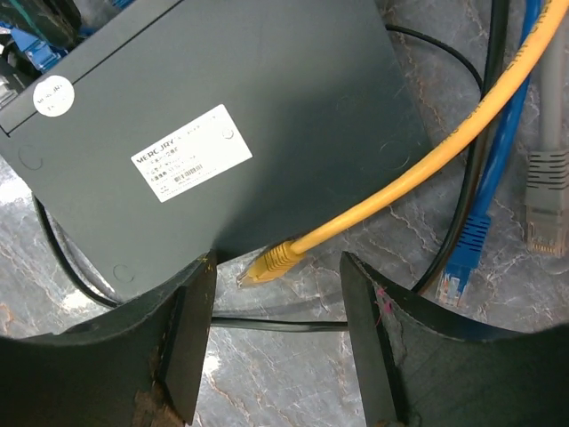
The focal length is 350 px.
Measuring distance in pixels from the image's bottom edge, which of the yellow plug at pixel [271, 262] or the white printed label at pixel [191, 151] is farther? the white printed label
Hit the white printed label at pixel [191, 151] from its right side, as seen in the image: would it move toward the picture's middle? no
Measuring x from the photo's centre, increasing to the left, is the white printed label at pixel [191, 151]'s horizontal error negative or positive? positive
